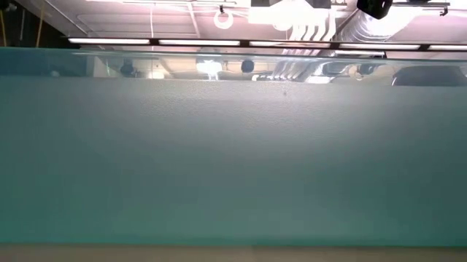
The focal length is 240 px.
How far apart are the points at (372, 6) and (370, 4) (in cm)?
0.7
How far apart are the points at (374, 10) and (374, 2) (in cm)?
1.2
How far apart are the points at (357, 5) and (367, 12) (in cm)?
2.3
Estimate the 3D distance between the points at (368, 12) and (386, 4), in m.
0.04
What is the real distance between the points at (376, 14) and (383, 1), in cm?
2.6
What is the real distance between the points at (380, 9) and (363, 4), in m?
0.04
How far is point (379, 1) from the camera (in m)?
0.40
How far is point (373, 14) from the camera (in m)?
0.40
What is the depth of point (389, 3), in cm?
37.4
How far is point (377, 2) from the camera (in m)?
0.40
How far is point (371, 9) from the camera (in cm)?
40.1
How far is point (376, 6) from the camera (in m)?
0.40
